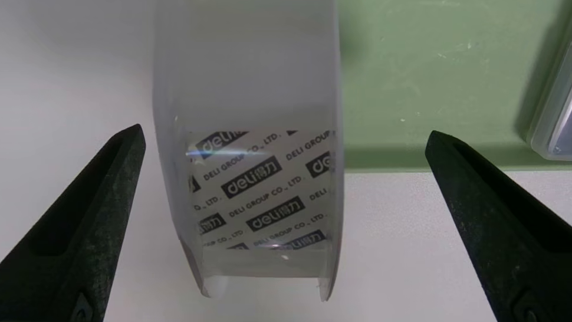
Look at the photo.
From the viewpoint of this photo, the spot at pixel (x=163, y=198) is 20 cm away.
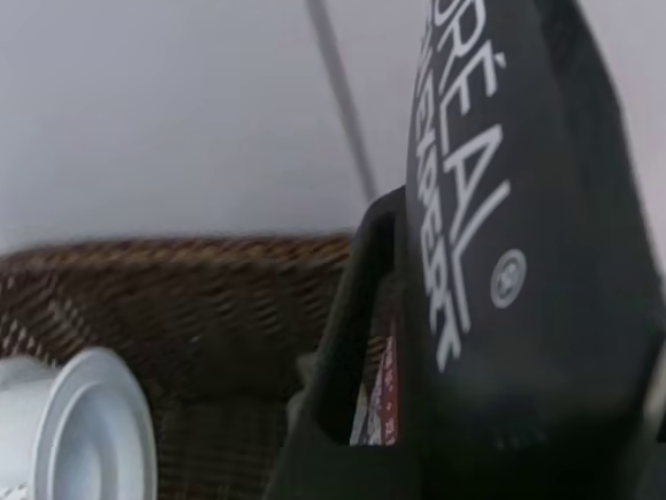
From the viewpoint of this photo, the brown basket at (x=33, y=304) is 35 cm away.
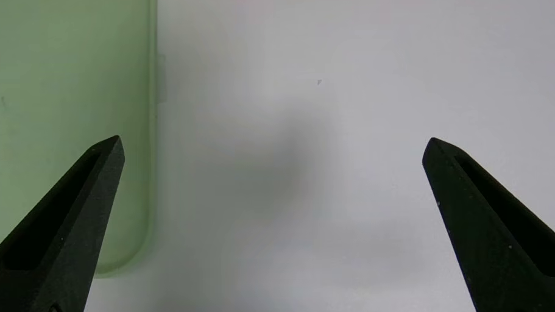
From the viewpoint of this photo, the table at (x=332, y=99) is 25 cm away.
